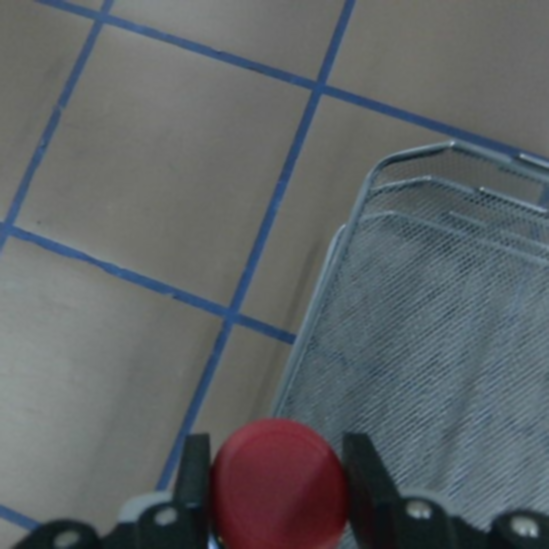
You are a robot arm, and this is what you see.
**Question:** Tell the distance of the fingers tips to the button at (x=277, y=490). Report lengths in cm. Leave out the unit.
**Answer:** 2.2

